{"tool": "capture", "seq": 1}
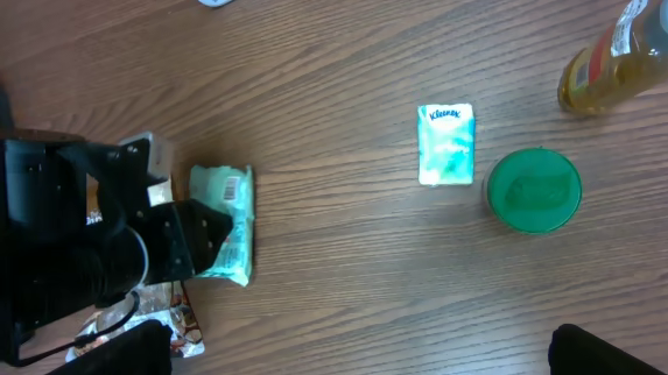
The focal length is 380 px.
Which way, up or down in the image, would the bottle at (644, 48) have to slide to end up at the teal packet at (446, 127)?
down
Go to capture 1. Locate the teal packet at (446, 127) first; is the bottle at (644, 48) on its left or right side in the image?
right
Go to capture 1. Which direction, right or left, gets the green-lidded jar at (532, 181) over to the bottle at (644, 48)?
right
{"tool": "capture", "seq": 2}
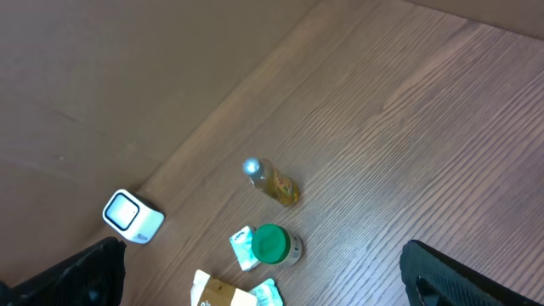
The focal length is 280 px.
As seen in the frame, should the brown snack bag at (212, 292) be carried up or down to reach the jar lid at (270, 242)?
up
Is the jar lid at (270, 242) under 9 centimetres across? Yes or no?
yes
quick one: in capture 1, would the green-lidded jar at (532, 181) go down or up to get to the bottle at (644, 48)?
up
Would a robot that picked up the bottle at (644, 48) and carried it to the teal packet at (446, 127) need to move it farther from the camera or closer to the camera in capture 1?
farther
